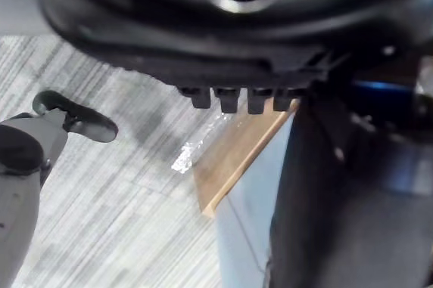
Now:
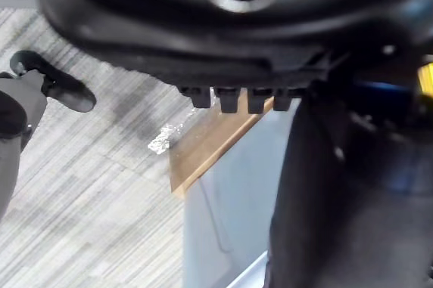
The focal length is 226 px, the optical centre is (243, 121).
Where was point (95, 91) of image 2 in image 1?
[116, 120]
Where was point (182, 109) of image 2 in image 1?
[200, 127]
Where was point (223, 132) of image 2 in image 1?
[245, 145]
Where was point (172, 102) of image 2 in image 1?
[190, 120]
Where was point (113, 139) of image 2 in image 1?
[138, 164]
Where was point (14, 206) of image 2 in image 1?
[51, 241]
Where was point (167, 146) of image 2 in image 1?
[190, 164]
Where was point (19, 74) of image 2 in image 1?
[41, 114]
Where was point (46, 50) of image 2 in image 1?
[65, 87]
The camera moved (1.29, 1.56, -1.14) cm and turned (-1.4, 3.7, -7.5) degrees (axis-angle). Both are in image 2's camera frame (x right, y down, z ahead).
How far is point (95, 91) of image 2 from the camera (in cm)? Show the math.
In image 1: (116, 120)
Lens distortion: small
Without the rotation = (116, 120) rotated by (1.4, -3.7, 7.5) degrees = (98, 96)
Disparity in y = 96 - 91 = 5 px, too small to triangulate
Depth by eye: about 63.5 cm
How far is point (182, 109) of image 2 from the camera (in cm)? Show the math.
In image 1: (200, 127)
Lens distortion: small
Without the rotation = (200, 127) rotated by (1.4, -3.7, 7.5) degrees = (185, 115)
Disparity in y = 115 - 109 = 6 px, too small to triangulate
Depth by eye: about 75.8 cm
